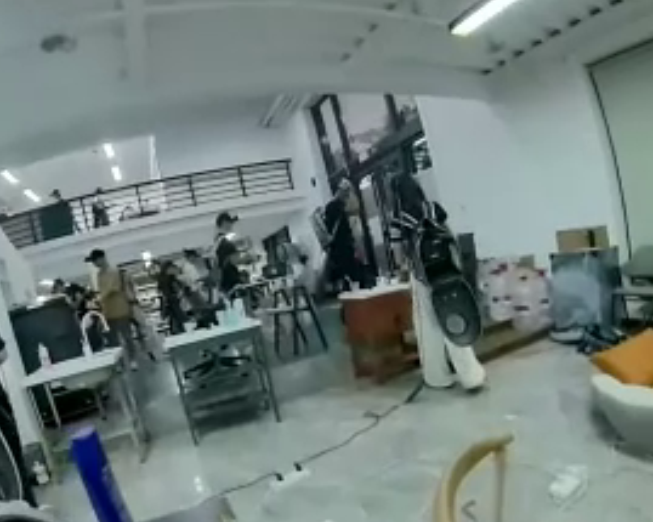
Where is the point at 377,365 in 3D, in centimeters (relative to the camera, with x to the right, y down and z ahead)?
(44.3, 85.4, 300.1)

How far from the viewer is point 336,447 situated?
1.982m

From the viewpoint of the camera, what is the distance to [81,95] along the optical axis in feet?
7.973

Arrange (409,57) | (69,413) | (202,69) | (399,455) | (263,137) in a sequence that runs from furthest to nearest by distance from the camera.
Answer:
(263,137), (409,57), (202,69), (69,413), (399,455)

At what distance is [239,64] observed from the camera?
9.784ft

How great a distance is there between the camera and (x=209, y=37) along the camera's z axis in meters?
2.519

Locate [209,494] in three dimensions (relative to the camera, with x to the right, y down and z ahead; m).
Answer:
(-0.598, 1.241, 1.624)

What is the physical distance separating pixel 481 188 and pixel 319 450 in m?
3.941

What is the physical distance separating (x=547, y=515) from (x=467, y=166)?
14.485ft

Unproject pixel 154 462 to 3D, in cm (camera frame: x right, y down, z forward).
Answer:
(-115.8, 135.4, 204.7)

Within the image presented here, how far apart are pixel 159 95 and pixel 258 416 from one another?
2675mm

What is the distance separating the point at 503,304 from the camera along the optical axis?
3670mm

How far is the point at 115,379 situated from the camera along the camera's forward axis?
2.191 metres

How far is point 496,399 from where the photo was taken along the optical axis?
227.6 cm

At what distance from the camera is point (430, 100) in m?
5.176

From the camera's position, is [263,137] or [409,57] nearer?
[409,57]

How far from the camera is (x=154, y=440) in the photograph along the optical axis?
241.2 cm

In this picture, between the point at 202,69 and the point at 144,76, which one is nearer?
the point at 144,76

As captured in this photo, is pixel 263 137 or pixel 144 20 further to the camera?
pixel 263 137

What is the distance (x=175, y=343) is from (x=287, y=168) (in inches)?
146.69

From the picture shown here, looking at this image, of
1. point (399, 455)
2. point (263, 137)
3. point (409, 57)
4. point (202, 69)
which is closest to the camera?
point (399, 455)

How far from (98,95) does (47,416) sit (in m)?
2.599

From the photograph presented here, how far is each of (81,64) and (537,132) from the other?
4318 mm
